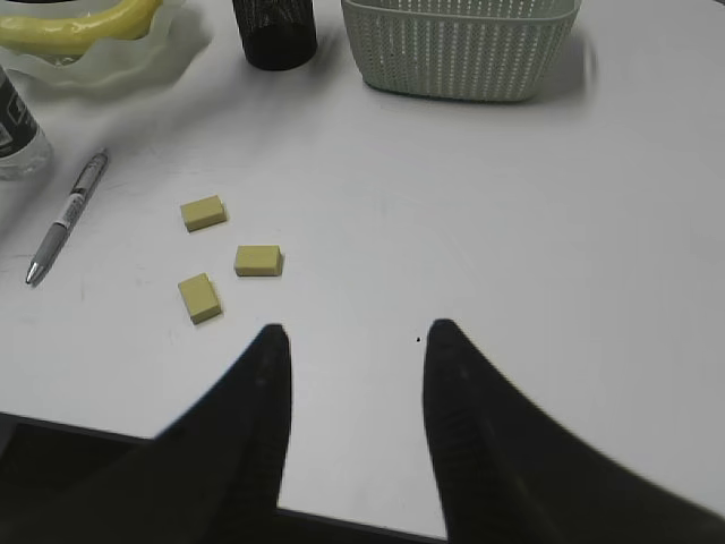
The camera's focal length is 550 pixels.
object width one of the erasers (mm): 24
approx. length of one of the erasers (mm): 34
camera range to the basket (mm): 454
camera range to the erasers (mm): 400
